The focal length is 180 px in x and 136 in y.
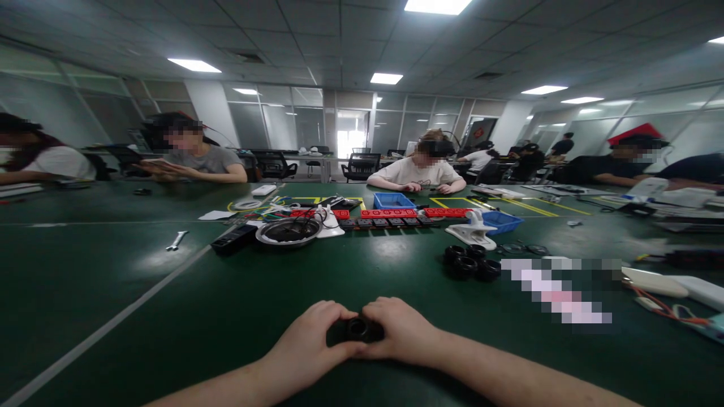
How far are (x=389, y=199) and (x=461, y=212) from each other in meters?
0.29

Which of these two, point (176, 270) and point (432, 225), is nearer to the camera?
point (176, 270)

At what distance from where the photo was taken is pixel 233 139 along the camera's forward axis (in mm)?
5085

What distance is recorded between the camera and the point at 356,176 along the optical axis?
264.6 cm

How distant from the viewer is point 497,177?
3.08 metres

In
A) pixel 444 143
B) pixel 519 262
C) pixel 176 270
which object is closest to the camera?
pixel 176 270

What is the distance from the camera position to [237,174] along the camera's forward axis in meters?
1.12

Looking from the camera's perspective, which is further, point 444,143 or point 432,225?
point 444,143

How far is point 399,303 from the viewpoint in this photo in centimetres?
26.9

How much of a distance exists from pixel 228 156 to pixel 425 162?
1239mm

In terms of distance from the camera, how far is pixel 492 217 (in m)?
0.66

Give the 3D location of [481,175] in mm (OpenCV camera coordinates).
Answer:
(1900, -628, 2731)

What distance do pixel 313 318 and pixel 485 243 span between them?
0.50m

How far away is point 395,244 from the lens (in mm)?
489

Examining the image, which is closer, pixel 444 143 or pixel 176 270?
pixel 176 270

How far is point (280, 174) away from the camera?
2.67m

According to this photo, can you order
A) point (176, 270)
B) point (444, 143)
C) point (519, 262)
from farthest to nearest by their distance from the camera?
point (444, 143) → point (519, 262) → point (176, 270)

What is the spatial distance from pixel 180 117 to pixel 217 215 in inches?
34.52

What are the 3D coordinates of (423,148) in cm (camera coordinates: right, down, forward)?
(37.8, -45.1, 104.1)

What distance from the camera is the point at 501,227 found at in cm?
56.5

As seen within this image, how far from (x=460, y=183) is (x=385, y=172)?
1.588ft

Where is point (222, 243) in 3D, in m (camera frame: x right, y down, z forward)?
(-0.313, 0.115, 0.405)

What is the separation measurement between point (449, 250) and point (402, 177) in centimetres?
86.3
